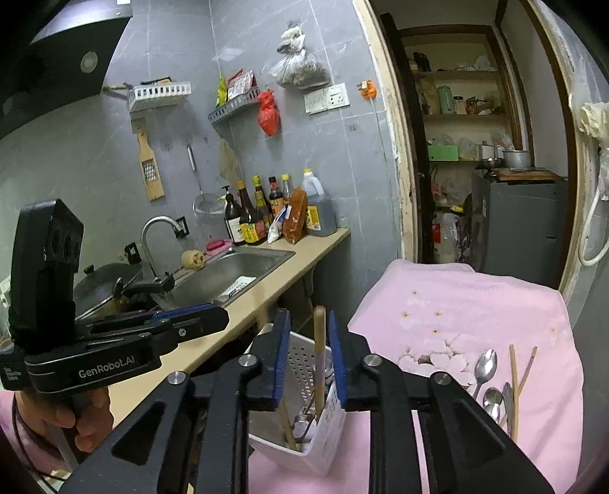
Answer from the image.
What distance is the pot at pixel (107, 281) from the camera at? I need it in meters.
Approximately 0.424 metres.
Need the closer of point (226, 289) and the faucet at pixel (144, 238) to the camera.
The faucet at pixel (144, 238), by the look of it.
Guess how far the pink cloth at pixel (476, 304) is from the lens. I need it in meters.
Depth: 0.368 metres.
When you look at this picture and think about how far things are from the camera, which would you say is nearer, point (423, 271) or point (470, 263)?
The nearer one is point (423, 271).
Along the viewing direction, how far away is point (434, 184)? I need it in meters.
1.522 metres, roughly.
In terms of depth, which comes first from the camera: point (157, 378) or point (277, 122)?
It's point (157, 378).
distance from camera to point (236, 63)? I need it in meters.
0.778 metres or so.
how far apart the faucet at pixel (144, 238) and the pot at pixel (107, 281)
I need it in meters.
Roughly 0.234 metres.
